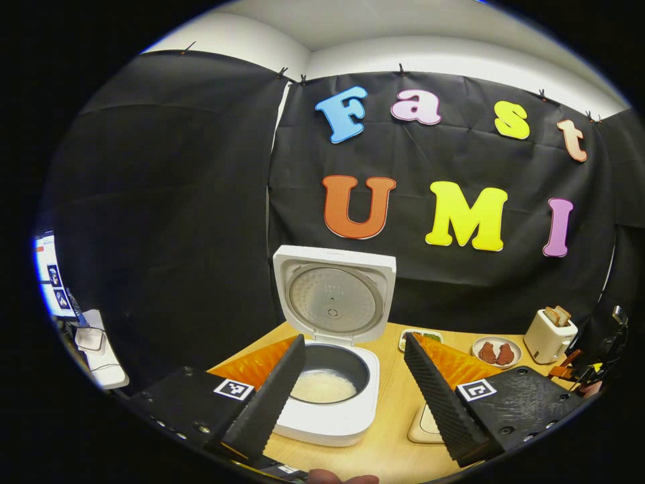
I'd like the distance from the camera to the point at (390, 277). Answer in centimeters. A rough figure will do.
~33 cm.

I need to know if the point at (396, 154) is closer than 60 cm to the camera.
No.

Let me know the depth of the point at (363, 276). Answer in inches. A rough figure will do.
~14 in.

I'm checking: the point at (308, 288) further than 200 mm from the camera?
Yes.

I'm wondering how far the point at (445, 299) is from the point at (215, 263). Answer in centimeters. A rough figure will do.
~97 cm.

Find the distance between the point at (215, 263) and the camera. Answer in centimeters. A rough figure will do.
~84 cm.

